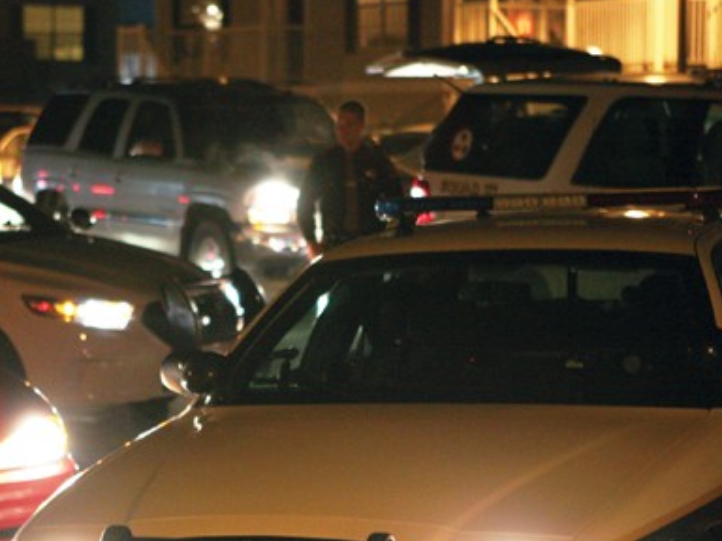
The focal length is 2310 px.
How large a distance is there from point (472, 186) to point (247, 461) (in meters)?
8.87

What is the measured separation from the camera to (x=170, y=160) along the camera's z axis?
2051 cm

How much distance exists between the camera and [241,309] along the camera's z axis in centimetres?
1403

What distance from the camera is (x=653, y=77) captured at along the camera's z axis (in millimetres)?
14710

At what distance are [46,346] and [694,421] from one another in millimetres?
6863

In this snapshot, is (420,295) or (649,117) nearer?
(420,295)

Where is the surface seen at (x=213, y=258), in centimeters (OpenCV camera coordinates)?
(-130, -11, 2027)

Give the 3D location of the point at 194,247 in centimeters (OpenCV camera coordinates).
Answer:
(-147, -21, 2032)

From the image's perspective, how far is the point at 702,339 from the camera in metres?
6.93

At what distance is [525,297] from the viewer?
292 inches

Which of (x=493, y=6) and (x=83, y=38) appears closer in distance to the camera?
(x=493, y=6)

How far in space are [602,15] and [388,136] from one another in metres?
7.16

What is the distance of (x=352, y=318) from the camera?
7.58 metres

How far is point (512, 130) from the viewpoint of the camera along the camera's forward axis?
49.1 feet

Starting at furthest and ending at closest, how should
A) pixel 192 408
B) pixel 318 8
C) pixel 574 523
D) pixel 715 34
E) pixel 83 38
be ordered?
pixel 83 38, pixel 318 8, pixel 715 34, pixel 192 408, pixel 574 523

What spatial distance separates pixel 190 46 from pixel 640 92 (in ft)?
103

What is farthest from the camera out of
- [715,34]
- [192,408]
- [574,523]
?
[715,34]

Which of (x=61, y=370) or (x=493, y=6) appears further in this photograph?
(x=493, y=6)

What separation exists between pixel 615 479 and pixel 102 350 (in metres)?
7.13

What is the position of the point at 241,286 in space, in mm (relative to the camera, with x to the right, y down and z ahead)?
(-742, 100, 14357)

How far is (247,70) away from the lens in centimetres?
4455

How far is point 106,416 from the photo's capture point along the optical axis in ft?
43.7

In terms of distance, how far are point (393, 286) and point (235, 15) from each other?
39.9 metres
